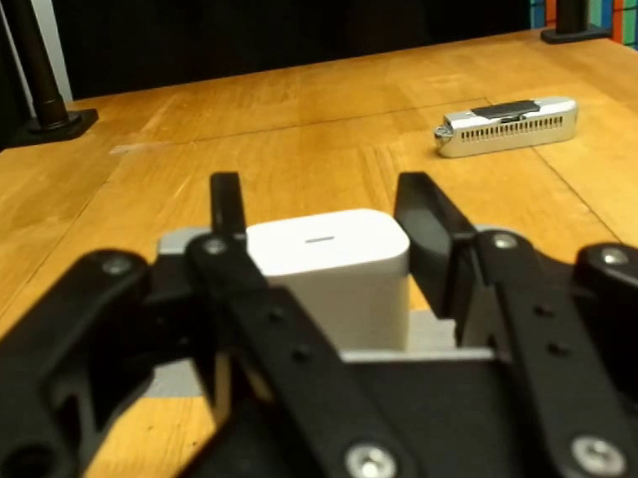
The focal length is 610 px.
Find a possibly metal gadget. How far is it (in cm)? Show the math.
Pixel: (525, 123)
Edge pixels: (434, 137), (577, 115)
Span in the image = √((577 − 434)² + (137 − 115)²) = 145 px
Real span ≈ 9.1 cm
Depth = focal length × real span / span in the image = 610 × 9.1 / 145 = 38.3 cm
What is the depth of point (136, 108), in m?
0.716
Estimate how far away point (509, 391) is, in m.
0.081
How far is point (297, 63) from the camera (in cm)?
76.8
